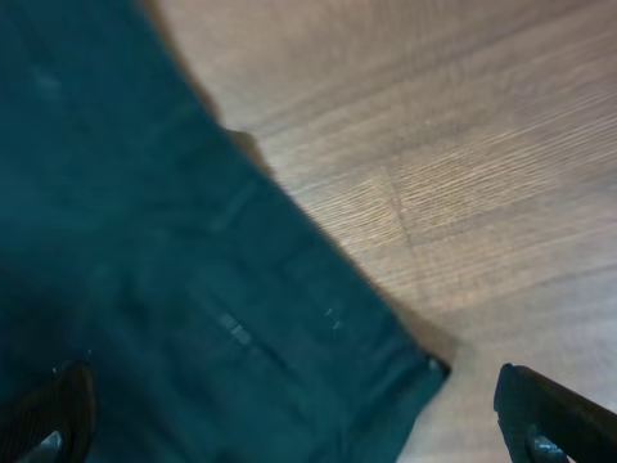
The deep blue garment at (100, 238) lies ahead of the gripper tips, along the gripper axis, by 9 in.
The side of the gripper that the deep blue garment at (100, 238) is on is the left.
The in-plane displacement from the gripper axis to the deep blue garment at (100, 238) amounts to 7 in left and 3 in down.
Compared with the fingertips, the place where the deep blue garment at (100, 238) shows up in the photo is higher.
